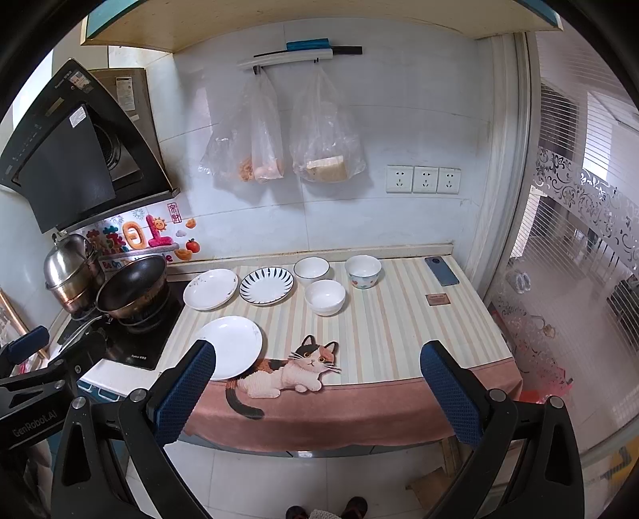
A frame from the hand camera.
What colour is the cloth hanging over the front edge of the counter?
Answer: The cloth along the front edge is a dusty pink.
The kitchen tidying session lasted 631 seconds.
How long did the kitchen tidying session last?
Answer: 631 seconds
Please report the distance between the lens and the rimmed white bowl at (312, 269). Report lengths in cm. A rough figure will do. Return JSON.
Answer: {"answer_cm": 81}
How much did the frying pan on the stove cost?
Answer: Can't tell from the photo.
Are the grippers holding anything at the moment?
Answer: No, they're empty.
